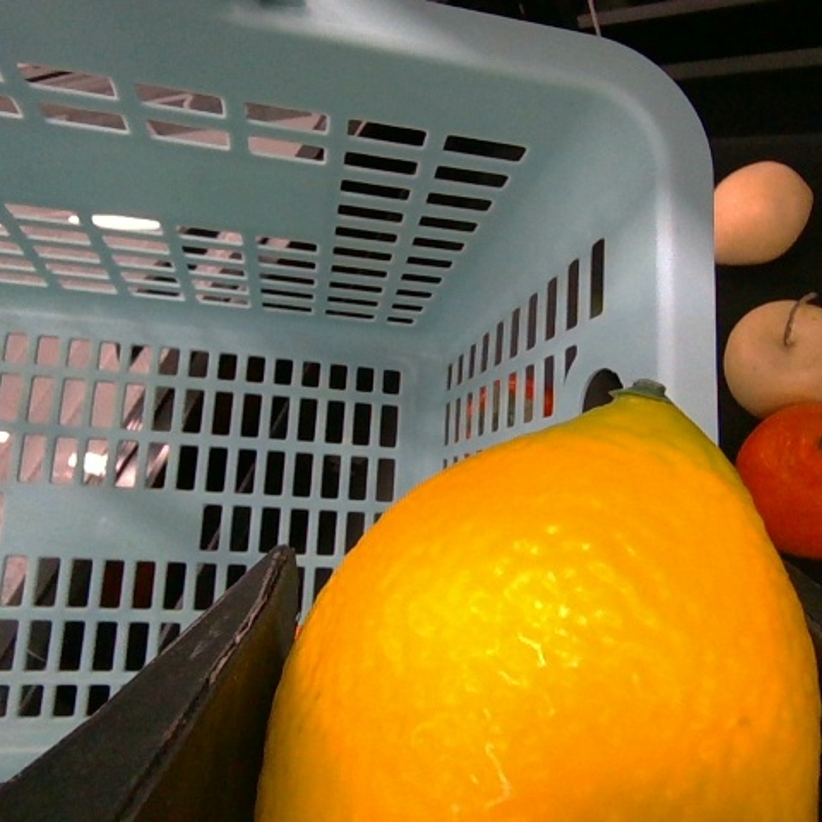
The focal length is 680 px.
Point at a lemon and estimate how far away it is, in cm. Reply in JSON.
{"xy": [564, 634], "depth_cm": 6.2}
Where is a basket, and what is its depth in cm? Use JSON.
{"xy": [252, 261], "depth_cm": 27.0}
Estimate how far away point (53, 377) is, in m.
0.317
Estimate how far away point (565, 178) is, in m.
0.218
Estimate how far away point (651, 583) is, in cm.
6.4
